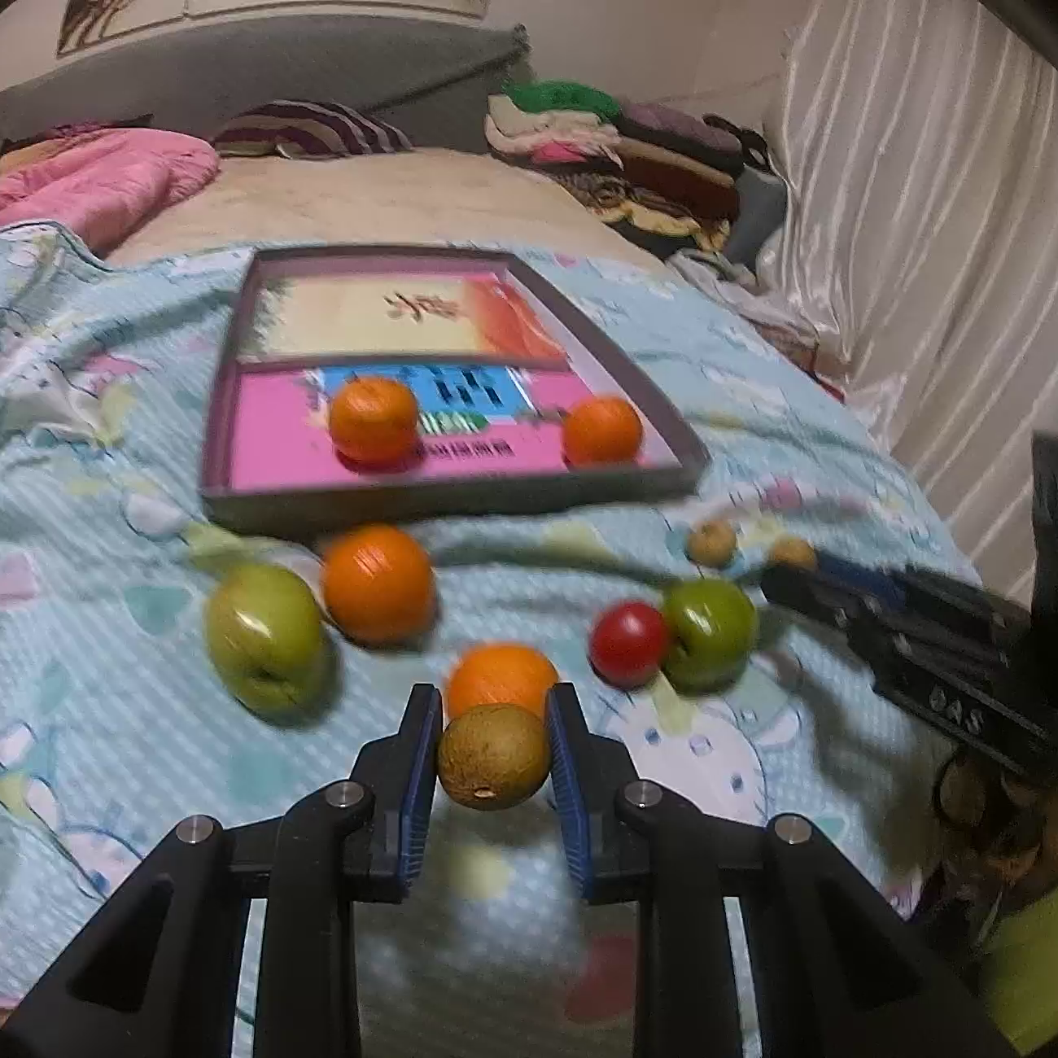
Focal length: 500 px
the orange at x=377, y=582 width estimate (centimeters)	3.7
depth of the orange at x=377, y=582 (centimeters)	15.5
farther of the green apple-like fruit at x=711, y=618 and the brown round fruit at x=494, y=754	green apple-like fruit
